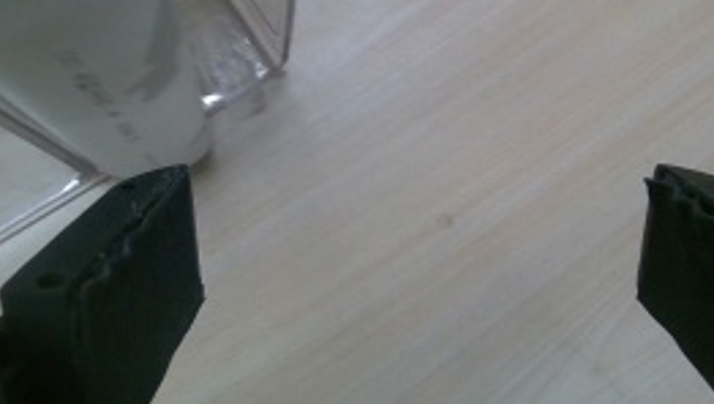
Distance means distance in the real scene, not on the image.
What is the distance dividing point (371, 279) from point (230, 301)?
0.052 meters

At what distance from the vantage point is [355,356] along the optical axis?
0.723ft

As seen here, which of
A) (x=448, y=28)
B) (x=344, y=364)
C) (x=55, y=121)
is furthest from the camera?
(x=448, y=28)

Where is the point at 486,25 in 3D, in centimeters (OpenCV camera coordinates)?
(5.4, -7.4, 24.3)

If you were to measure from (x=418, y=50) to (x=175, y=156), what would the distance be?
10.7cm

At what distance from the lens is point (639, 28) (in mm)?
254

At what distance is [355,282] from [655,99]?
0.152 meters

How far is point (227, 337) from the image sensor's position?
0.214 m

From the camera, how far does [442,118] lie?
0.235 meters

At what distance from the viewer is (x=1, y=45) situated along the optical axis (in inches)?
3.36

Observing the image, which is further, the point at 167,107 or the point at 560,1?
the point at 560,1

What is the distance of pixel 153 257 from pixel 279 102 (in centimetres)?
15.1

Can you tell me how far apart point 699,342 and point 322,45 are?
0.179 metres

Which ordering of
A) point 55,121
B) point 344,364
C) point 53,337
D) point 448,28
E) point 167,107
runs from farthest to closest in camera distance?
point 448,28 > point 344,364 > point 167,107 > point 55,121 > point 53,337

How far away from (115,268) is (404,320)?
6.46 inches

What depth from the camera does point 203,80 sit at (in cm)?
22.2

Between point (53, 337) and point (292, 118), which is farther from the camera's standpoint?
point (292, 118)

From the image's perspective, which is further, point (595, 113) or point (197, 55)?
point (595, 113)

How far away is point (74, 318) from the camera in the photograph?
64 mm

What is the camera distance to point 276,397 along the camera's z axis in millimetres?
214

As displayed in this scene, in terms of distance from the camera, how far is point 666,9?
0.845 ft

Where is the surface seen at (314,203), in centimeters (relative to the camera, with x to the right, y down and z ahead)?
(-1.6, 0.0, 22.4)

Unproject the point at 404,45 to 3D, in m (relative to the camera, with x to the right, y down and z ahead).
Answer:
(0.019, -0.064, 0.236)
